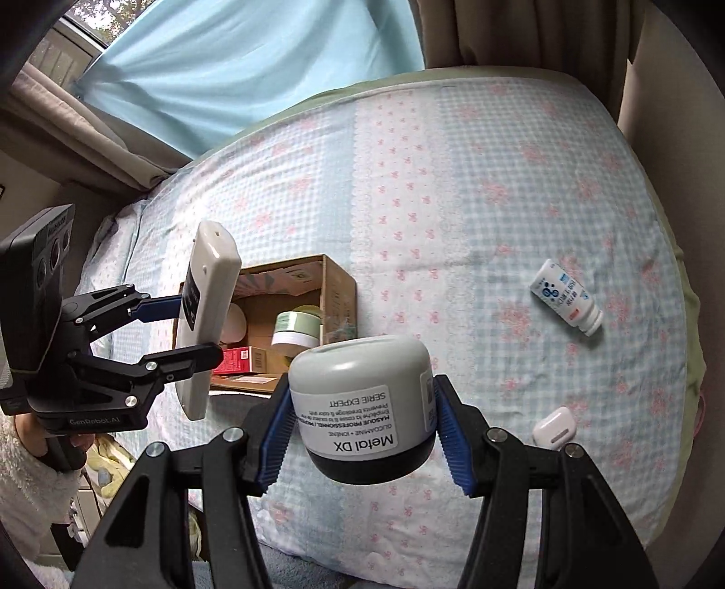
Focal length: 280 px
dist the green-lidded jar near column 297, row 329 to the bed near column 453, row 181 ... 12.7 inches
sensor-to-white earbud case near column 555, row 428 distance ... 10.0 inches
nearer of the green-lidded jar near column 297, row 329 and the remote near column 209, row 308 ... the remote
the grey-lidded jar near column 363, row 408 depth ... 3.3 inches
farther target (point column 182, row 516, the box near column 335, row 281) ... the box near column 335, row 281
